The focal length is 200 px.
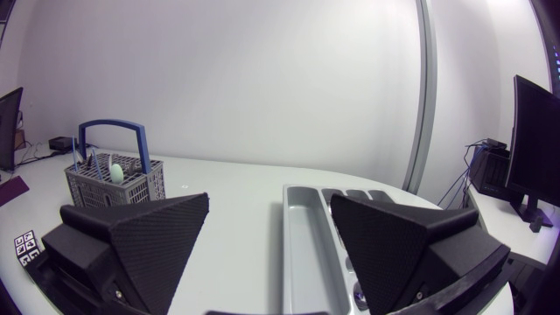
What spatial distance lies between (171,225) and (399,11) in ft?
3.705

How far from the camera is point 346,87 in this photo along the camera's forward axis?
75.5 centimetres

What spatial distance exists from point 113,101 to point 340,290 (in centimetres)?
112.2

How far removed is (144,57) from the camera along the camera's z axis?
2.309ft

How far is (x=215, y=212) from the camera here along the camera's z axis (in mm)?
435

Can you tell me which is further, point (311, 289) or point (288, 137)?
point (288, 137)

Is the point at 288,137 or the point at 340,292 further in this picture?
the point at 288,137

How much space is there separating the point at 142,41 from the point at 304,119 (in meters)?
0.835

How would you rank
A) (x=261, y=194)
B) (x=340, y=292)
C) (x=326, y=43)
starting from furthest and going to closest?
(x=326, y=43) > (x=261, y=194) > (x=340, y=292)

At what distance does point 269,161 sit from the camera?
32.45 inches

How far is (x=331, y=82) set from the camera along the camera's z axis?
0.751 metres

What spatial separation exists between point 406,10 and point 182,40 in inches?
42.71

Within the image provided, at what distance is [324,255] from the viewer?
31.1cm

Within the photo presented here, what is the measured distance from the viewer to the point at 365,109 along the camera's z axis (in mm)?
777

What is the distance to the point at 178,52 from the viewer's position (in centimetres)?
70.8

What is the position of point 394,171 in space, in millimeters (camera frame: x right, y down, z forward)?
(602, 116, 846)

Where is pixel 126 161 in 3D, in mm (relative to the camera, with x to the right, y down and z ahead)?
(-325, 31, 357)

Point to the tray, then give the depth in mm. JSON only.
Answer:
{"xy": [301, 228], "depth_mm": 398}
